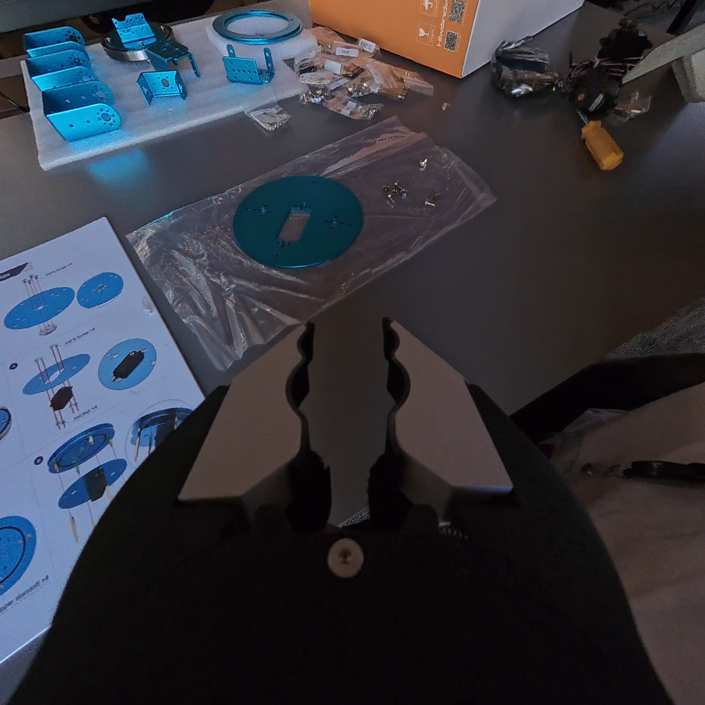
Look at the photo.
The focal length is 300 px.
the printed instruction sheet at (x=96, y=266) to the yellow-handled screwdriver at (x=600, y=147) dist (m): 0.483
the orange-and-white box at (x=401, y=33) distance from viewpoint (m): 0.388
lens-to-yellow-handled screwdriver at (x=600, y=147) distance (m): 0.293
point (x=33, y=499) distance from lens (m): 0.174
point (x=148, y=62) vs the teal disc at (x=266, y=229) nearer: teal disc at (x=266, y=229)
